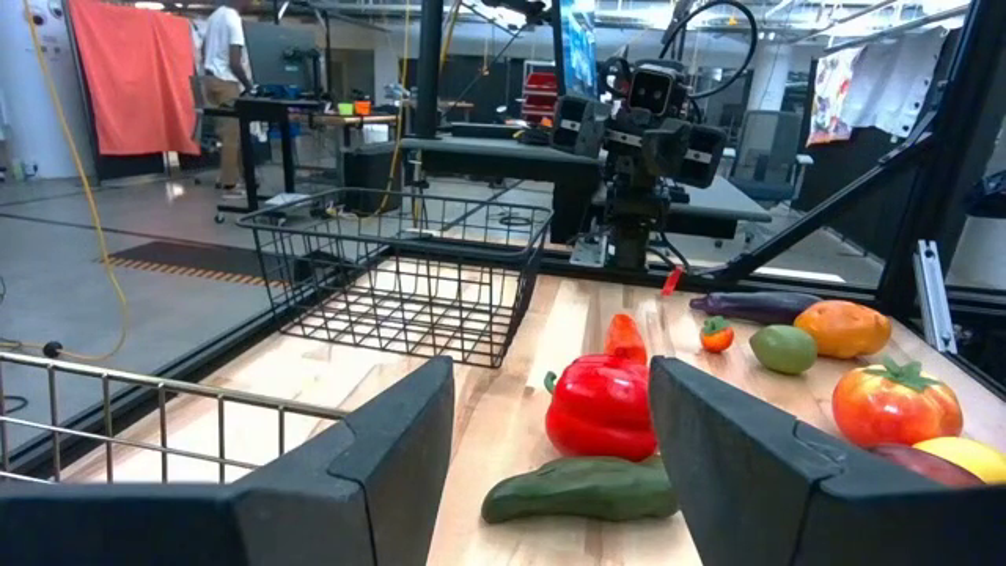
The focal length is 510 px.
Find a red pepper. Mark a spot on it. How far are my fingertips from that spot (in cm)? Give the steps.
Where the fingertips would meet: pixel (554, 377), depth ~ 11.0 cm
Red pepper: pixel (599, 425), depth ~ 33.8 cm
Forward = object depth - fingertip depth = 33.8 - 11.0 = 22.8 cm
Right of the fingertips ~ 5.1 cm
Down from the fingertips ~ 7.2 cm
Total distance = sqrt(forward**2 + right**2 + down**2) = sqrt(22.8**2 + 5.1**2 + 7.2**2) = 24.4 cm
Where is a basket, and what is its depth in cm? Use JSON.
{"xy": [445, 253], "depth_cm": 78.7}
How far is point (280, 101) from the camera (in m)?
3.948
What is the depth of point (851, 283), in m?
0.751
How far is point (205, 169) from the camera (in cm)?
582.7
